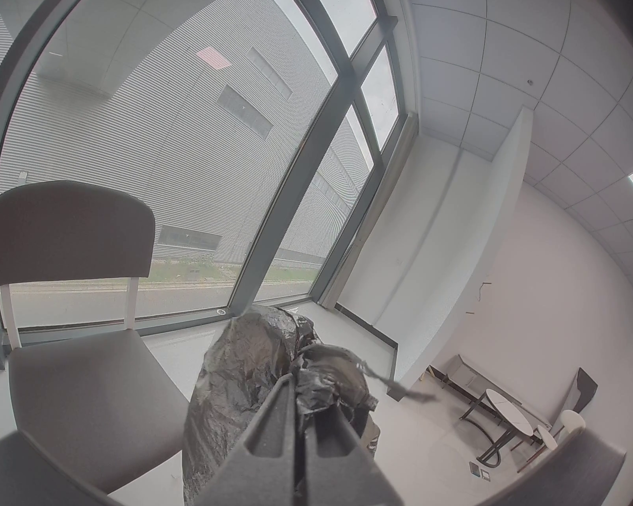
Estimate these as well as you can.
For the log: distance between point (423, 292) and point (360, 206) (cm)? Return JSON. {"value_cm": 141.0}
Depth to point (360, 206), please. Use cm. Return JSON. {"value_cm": 266.2}
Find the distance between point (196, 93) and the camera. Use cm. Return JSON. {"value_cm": 65.1}
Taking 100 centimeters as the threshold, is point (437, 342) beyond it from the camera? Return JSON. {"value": true}
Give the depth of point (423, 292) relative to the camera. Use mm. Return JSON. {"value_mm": 2556}
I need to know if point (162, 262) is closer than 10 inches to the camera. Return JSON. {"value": false}
